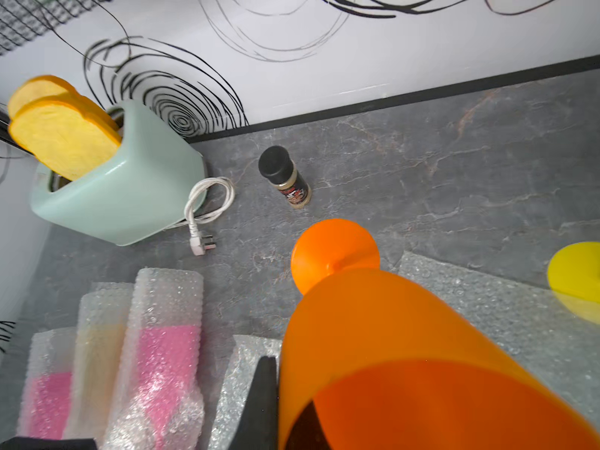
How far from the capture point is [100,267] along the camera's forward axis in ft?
1.597

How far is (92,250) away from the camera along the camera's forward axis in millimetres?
510

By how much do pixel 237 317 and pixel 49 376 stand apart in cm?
28.6

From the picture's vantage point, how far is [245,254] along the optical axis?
1.296ft

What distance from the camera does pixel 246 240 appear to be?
15.80 inches

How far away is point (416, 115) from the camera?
380mm

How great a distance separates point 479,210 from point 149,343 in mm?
431

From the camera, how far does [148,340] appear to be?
0.302 m

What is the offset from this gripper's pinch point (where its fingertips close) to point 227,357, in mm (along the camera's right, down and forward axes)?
(-98, 128, 260)

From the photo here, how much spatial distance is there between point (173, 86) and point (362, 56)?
331 millimetres

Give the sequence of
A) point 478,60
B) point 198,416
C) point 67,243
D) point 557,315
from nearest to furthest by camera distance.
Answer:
point 557,315 → point 198,416 → point 478,60 → point 67,243

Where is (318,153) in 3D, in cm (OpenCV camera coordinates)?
(2.8, -10.7, 40.9)

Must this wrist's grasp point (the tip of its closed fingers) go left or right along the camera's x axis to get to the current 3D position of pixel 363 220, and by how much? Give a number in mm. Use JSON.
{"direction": "right", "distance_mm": 94}

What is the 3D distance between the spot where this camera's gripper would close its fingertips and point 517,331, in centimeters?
29.3

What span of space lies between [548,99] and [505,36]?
3.50 inches

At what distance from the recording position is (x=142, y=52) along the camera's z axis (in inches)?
15.25

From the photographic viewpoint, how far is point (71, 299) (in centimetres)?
48.4

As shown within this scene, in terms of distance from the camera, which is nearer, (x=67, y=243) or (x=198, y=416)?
(x=198, y=416)

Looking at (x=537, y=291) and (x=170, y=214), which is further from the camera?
(x=170, y=214)

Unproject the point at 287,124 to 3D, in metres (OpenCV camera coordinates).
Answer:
(-0.026, -0.175, 0.468)

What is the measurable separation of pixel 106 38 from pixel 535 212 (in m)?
0.626

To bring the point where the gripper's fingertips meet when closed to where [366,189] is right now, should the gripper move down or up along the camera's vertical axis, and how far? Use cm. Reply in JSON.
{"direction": "up", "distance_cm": 9.8}

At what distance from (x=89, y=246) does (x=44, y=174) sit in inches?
8.54

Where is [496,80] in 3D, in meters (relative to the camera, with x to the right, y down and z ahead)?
(0.270, -0.187, 0.373)

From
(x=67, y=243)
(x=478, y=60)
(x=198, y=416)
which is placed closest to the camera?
(x=198, y=416)

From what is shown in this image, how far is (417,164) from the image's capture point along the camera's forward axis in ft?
1.174

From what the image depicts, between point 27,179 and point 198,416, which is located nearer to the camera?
point 198,416
